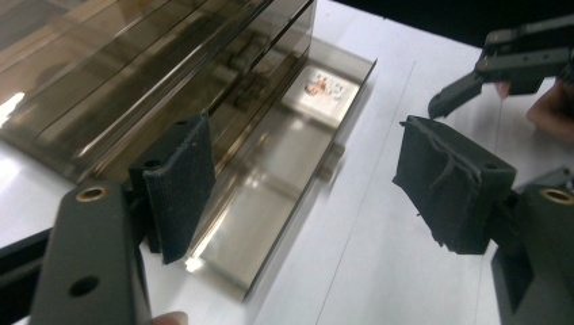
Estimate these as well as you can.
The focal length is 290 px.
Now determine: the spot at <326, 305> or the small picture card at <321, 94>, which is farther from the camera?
small picture card at <321, 94>
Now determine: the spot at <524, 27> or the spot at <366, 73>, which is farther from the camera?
spot at <366, 73>
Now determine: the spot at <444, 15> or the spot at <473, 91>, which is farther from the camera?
spot at <444, 15>
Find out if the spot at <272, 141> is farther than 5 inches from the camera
Yes
